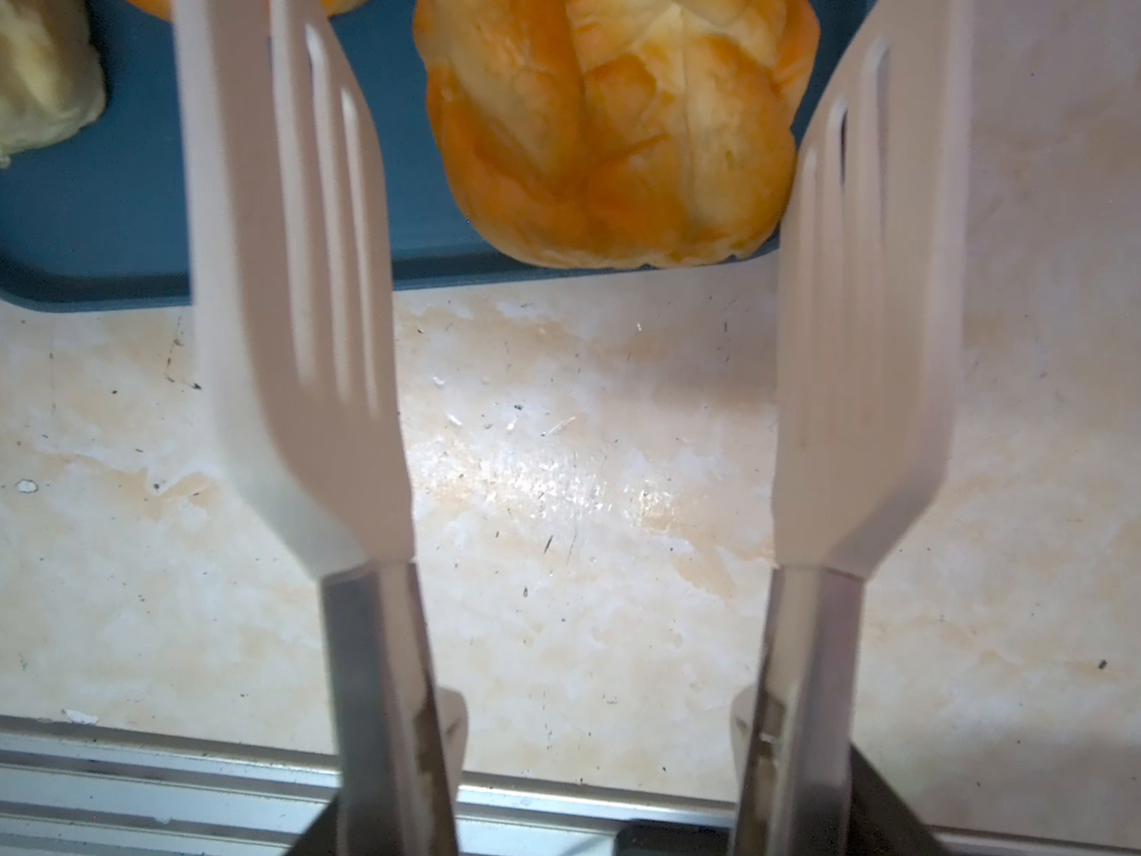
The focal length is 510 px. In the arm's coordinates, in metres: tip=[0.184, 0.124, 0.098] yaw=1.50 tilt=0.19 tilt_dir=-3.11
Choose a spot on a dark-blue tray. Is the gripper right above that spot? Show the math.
Dark-blue tray: pixel (63, 229)
Where the gripper would land: (604, 513)
Gap right in the image ≈ -0.166 m
Gap up in the image ≈ 0.089 m
Image right, in the arm's axes = (cos(yaw), sin(yaw)) = (cos(1.50), sin(1.50)) = (0.071, 0.997)
Image up, in the arm's axes = (-sin(yaw), cos(yaw)) = (-0.997, 0.071)
Move = gap right × image right + gap up × image up = -0.166 × (0.071, 0.997) + 0.089 × (-0.997, 0.071) = (-0.101, -0.159) m
Goal = tip + move = (0.184, 0.124) + (-0.101, -0.159) = (0.083, -0.035) m
Distance to move = √((-0.101)² + (-0.159)²) = 0.188 m
Lined up (within 0.02 m)? 0.188 ≥ 0.02, so no
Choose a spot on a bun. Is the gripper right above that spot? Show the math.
Bun: pixel (613, 114)
Where the gripper would land: (604, 513)
Gap right in the image ≈ 0.003 m
Gap up in the image ≈ 0.103 m
Image right, in the arm's axes = (cos(yaw), sin(yaw)) = (cos(1.50), sin(1.50)) = (0.071, 0.997)
Image up, in the arm's axes = (-sin(yaw), cos(yaw)) = (-0.997, 0.071)
Move = gap right × image right + gap up × image up = 0.003 × (0.071, 0.997) + 0.103 × (-0.997, 0.071) = (-0.102, 0.010) m
Goal = tip + move = (0.184, 0.124) + (-0.102, 0.010) = (0.082, 0.134) m
Distance to move = √((-0.102)² + 0.010²) = 0.102 m
Lined up (within 0.02 m)? 0.102 ≥ 0.02, so no
